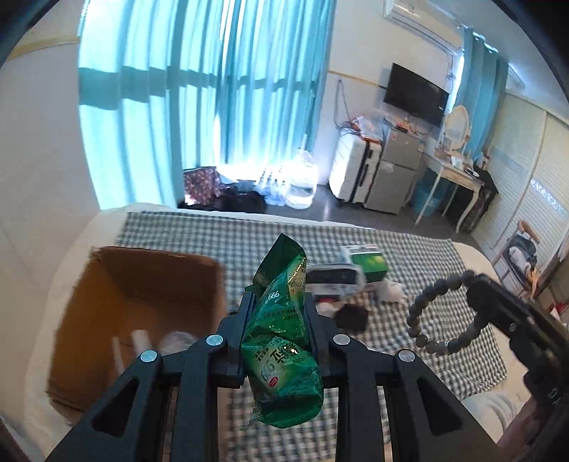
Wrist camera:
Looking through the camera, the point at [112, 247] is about 25 centimetres away.
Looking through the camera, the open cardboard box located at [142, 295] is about 32 centimetres away.
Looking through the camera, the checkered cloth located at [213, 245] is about 47 centimetres away.
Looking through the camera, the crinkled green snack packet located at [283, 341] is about 8 centimetres away.
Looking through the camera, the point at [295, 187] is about 158 centimetres away.
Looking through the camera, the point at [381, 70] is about 127 centimetres away.
